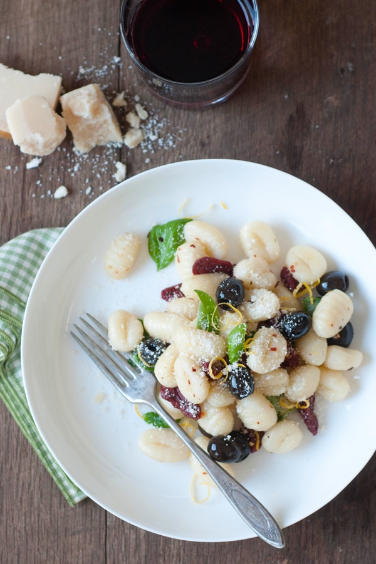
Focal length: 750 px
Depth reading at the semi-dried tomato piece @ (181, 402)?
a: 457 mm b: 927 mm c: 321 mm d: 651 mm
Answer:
a: 457 mm
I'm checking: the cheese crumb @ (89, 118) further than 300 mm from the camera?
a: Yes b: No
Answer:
a: Yes
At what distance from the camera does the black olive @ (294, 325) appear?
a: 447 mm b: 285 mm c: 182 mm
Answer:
a: 447 mm
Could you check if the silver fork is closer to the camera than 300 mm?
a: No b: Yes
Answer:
a: No
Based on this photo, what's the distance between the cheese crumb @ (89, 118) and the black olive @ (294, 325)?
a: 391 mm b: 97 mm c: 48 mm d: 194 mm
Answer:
d: 194 mm
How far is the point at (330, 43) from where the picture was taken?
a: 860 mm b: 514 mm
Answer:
b: 514 mm
